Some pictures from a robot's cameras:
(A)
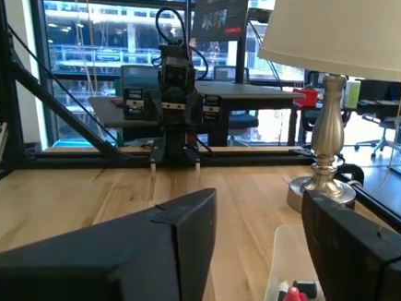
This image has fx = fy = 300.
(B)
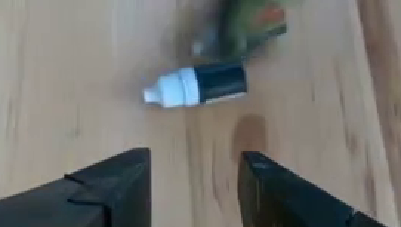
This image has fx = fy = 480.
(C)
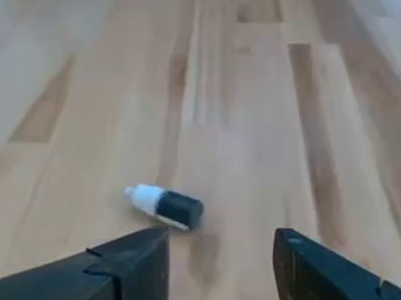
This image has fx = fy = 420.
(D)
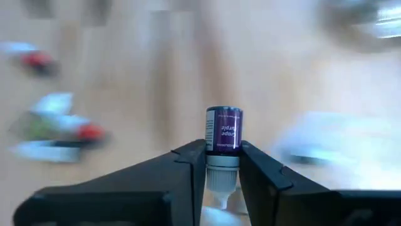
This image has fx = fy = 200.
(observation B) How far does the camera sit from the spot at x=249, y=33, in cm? 23.1
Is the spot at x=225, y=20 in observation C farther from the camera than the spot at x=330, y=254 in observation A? Yes
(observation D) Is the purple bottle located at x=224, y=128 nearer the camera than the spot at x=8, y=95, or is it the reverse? purple bottle located at x=224, y=128
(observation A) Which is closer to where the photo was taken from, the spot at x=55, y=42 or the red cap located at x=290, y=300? red cap located at x=290, y=300
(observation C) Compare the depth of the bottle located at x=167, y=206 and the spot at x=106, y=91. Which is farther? spot at x=106, y=91
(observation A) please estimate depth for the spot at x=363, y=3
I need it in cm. 38.0
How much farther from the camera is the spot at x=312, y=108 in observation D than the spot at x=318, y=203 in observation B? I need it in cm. 15.8
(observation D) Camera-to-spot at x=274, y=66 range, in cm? 25.2
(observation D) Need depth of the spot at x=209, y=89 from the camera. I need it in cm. 22.6
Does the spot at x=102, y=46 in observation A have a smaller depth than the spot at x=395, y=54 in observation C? No
